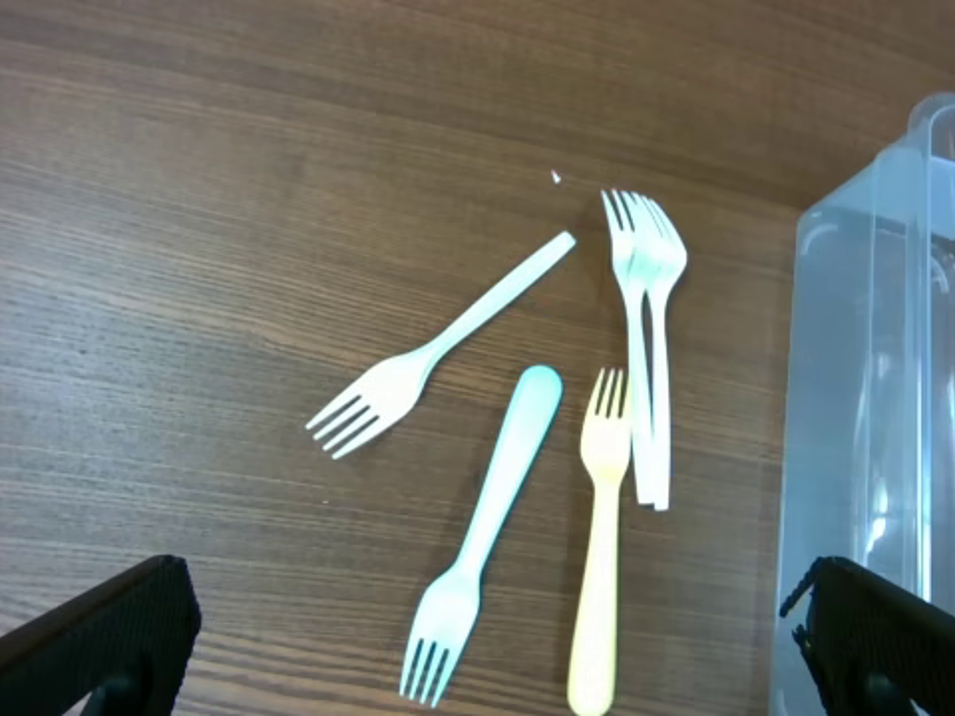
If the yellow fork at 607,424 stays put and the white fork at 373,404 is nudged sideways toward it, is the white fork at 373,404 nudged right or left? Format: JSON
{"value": "right"}
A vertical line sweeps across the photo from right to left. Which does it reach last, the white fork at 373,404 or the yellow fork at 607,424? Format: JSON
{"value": "the white fork"}
